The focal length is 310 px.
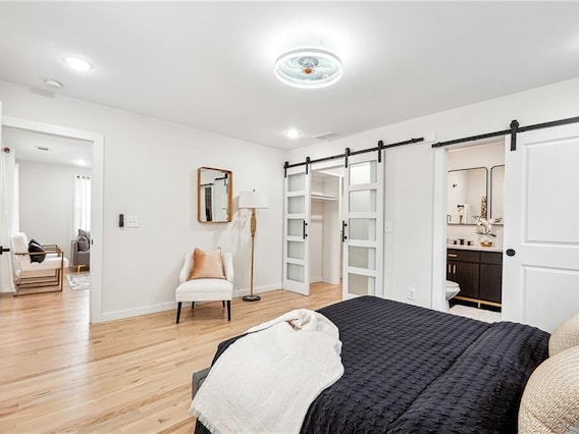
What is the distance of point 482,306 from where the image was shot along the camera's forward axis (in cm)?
416

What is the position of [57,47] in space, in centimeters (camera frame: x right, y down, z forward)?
(-171, -126, 235)

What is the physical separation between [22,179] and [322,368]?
333 inches

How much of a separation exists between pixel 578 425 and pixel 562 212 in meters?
2.49

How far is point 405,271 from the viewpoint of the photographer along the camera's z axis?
3727mm

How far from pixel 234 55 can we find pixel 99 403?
2.58m

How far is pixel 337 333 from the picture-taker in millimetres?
1685

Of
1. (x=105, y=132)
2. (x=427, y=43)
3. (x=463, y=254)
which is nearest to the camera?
(x=427, y=43)

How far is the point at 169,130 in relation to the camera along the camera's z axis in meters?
4.07

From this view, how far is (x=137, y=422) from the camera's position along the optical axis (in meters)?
1.83

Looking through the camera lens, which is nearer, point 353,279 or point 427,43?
point 427,43

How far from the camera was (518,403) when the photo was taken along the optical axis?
105 centimetres

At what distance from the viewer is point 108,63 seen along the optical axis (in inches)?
100

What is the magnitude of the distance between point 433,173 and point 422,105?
767 millimetres

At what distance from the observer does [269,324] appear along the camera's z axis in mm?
1768

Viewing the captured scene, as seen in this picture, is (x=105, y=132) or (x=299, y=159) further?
(x=299, y=159)

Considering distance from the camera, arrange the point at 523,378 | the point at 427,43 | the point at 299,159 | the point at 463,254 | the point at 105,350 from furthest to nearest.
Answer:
the point at 299,159 → the point at 463,254 → the point at 105,350 → the point at 427,43 → the point at 523,378

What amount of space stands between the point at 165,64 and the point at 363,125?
8.02 ft

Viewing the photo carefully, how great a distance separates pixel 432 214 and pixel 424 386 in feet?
8.59

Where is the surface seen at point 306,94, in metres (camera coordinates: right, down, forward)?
(0.17, -1.22, 3.07)

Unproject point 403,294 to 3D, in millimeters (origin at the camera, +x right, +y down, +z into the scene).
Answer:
(1399, 957, 3742)

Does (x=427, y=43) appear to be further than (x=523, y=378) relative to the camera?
Yes

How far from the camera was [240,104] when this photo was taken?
11.0 feet
